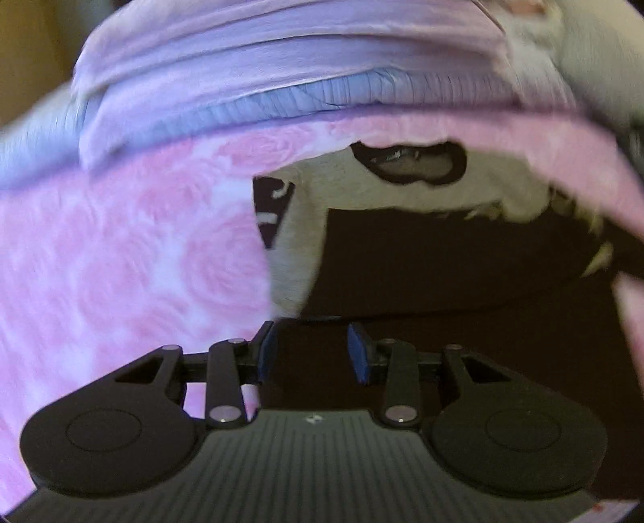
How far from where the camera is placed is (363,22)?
0.287 m

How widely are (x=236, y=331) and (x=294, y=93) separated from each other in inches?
12.82

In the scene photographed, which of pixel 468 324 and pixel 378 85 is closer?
pixel 468 324

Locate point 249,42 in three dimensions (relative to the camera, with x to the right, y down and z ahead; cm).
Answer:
(-8.5, -28.2, 30.5)

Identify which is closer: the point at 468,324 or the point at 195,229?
the point at 468,324

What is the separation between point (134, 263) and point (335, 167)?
0.808ft

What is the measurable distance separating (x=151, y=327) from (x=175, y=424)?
21.1 centimetres

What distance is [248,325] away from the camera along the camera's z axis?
8.85 inches

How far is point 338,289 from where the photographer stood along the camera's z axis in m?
0.235

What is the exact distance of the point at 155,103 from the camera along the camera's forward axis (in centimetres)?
34.1

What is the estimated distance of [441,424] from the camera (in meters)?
0.054

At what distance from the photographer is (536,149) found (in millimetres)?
341

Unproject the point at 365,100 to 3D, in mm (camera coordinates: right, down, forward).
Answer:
(73, -231, 384)

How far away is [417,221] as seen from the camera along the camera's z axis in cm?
26.8

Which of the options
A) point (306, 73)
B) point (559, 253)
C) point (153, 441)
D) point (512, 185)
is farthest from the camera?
point (306, 73)

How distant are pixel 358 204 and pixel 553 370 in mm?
238

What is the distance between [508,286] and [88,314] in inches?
15.99

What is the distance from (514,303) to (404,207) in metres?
0.140

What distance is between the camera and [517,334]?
0.632 ft

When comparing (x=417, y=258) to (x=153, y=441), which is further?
(x=417, y=258)

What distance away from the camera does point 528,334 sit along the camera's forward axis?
19.0 centimetres

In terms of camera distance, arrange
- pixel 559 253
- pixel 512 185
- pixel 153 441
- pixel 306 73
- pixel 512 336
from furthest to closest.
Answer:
pixel 306 73 → pixel 512 185 → pixel 559 253 → pixel 512 336 → pixel 153 441

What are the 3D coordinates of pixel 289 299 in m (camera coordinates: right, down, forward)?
(-0.021, 0.032, 0.235)
